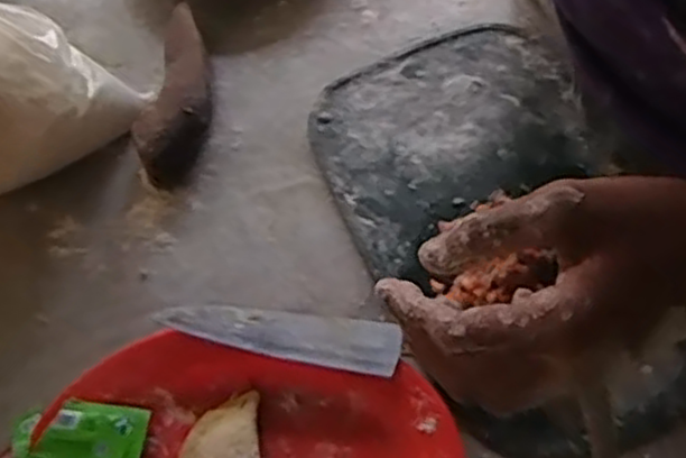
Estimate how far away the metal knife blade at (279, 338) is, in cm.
46.9
